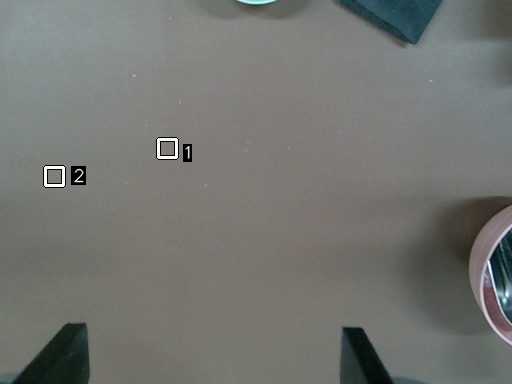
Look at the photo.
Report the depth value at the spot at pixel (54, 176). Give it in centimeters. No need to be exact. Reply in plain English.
Along the camera's viewing axis, the spot at pixel (54, 176) is 56 centimeters out.

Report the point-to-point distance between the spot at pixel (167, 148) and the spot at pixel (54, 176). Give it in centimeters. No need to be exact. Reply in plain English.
Straight-line distance, the spot at pixel (167, 148) to the spot at pixel (54, 176): 16 centimeters.

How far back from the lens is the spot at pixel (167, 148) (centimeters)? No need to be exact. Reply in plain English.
From the lens, the spot at pixel (167, 148) is about 56 centimeters away.

